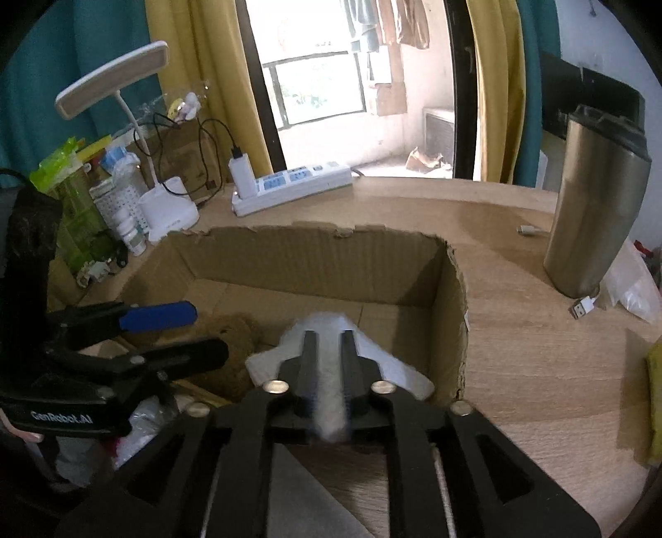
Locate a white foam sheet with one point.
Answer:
[331,389]

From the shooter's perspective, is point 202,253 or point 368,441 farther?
point 202,253

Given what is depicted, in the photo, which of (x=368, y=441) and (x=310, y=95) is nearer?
(x=368, y=441)

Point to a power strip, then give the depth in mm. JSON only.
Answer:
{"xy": [290, 182], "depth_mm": 364}

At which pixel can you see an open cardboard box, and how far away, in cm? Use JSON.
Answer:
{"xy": [315, 257], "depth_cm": 19.1}

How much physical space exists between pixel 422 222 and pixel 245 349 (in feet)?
0.759

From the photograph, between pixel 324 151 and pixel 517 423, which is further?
pixel 324 151

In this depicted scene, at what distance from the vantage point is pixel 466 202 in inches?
11.75

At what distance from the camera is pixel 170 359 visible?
98mm

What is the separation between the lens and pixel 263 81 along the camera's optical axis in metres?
0.556

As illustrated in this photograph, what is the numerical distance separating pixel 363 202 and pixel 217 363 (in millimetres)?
280

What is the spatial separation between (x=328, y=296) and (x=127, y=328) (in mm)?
164

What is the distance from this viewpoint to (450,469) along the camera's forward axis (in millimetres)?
48

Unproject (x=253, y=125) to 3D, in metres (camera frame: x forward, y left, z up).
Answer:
(0.482, 0.161, 0.320)

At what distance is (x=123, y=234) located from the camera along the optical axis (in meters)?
0.323

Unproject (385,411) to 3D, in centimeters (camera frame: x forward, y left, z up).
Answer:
(7.2, -1.9, -4.5)

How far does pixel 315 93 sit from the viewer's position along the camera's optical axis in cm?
182.5

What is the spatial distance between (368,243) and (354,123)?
2267 mm

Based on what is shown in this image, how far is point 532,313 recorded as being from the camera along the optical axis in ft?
0.536

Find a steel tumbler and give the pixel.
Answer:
[596,199]

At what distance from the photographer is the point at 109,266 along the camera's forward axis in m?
0.351

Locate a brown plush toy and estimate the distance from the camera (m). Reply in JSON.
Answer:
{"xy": [236, 352], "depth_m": 0.166}
